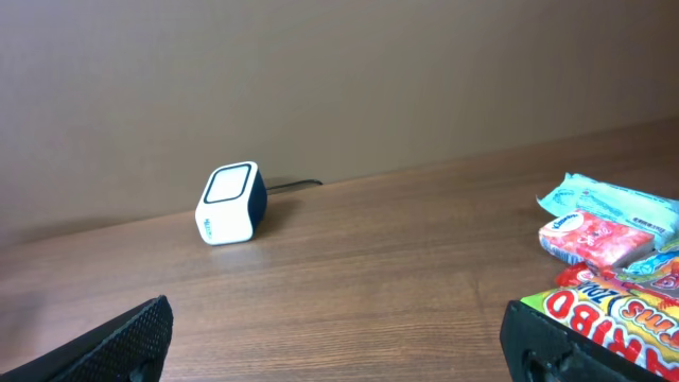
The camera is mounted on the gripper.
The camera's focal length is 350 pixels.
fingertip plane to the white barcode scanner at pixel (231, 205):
385 mm.
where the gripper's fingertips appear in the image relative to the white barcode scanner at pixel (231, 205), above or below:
Below.
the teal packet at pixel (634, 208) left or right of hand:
Right.
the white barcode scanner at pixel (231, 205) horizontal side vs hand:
Left.
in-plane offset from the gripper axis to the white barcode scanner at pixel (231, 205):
Left 159 mm, then down 163 mm.
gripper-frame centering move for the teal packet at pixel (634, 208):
Right 296 mm, then down 87 mm.
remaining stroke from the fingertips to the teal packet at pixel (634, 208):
231 mm.
